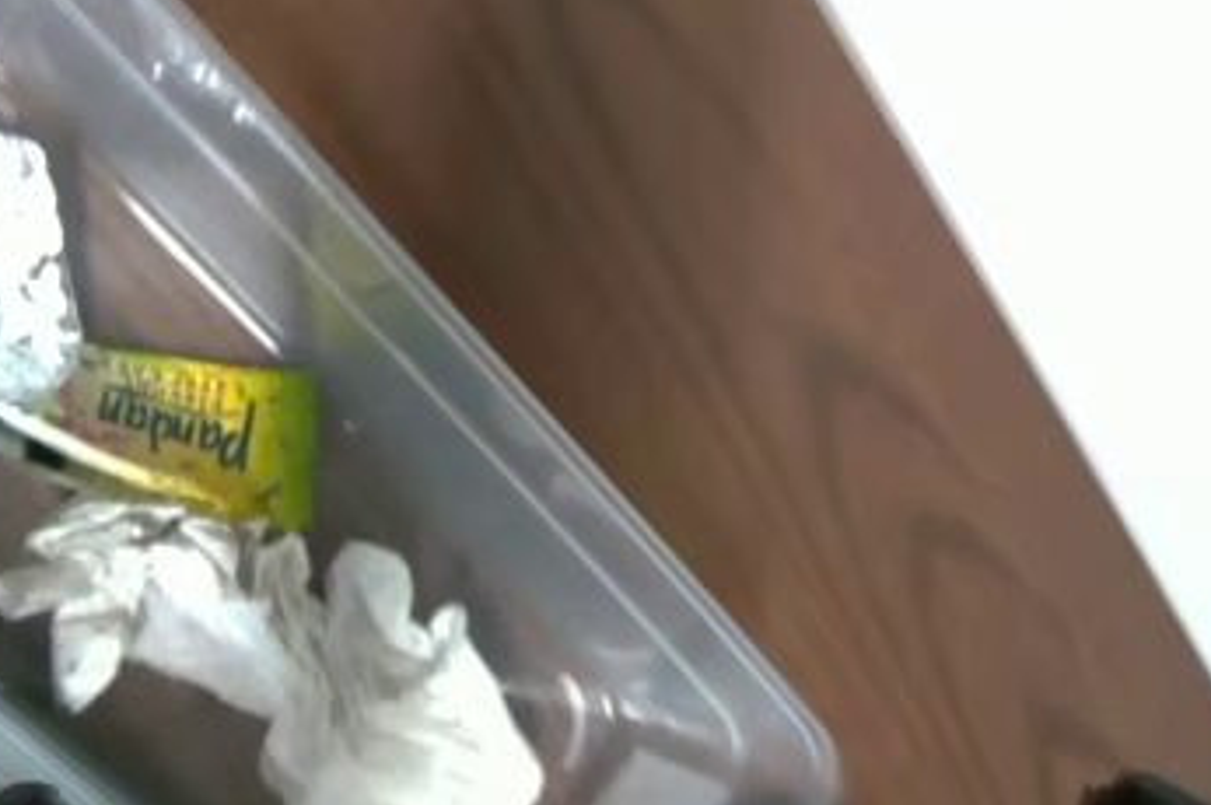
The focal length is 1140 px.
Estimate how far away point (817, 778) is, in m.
0.306
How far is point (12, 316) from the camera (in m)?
0.278
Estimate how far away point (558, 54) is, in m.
0.396
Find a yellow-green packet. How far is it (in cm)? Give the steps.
Position in the image: (208, 421)
Endpoints: (57, 420), (313, 453)
Span in pixels = sqrt((313 - 57)^2 + (453 - 420)^2) = 258 px
True span ≈ 6.6 cm
Distance = focal length * true span / span in pixels = 1140 * 6.6 / 258 = 29.2 cm
